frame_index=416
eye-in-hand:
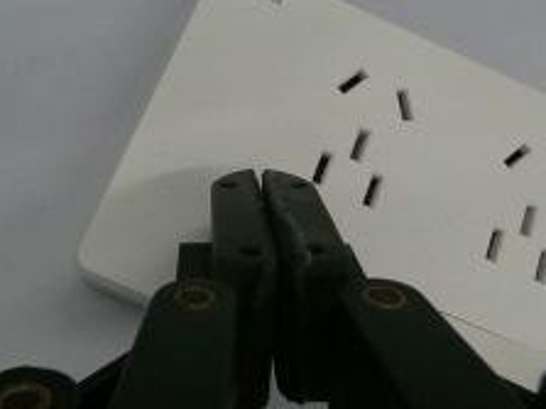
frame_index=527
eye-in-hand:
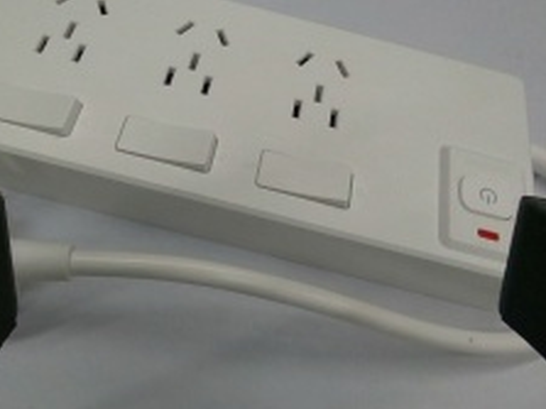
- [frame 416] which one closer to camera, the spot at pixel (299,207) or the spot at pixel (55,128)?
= spot at pixel (299,207)
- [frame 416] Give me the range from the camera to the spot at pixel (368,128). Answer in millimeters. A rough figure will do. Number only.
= 127
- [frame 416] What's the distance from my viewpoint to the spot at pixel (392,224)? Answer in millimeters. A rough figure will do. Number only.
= 123
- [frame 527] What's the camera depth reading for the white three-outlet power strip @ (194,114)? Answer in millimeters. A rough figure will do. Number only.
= 170
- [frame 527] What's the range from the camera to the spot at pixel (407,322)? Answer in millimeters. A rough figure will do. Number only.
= 157
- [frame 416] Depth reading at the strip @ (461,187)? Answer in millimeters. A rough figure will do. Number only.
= 129
